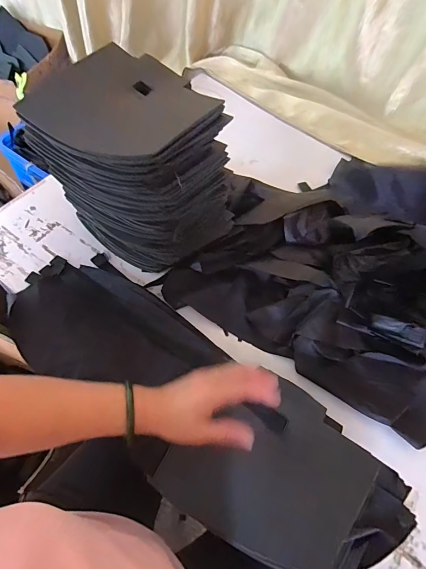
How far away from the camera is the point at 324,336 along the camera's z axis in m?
0.536

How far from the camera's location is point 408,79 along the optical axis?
78.7 cm

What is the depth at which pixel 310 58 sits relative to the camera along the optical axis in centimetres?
86.6

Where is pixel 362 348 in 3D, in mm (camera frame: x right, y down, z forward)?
(228, 98, 537)

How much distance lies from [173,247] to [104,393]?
255 mm

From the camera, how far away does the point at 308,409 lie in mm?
467

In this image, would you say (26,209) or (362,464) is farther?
(26,209)

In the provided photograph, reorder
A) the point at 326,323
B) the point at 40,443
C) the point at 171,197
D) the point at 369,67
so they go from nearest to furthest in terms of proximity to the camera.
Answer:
the point at 40,443
the point at 171,197
the point at 326,323
the point at 369,67

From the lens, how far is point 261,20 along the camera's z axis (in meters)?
0.869

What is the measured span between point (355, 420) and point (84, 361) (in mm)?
390

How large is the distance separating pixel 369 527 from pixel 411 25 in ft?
2.951

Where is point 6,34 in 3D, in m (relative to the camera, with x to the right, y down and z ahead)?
(-0.811, -0.982, 1.315)

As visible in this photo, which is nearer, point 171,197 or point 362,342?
point 171,197

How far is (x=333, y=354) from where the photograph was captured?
1.765 feet

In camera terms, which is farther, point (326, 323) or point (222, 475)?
point (326, 323)

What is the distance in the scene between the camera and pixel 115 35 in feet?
3.730

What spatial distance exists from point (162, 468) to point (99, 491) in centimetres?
15.6

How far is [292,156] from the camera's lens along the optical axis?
79.4cm

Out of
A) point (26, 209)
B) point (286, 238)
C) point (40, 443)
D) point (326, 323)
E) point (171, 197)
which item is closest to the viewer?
point (40, 443)

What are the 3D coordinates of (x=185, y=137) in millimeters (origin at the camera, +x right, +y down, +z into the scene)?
(-34, -183, 425)

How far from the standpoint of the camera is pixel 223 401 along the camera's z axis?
0.385 meters

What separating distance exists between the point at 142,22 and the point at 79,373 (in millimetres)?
1036

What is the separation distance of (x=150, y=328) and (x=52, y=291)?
16.1cm
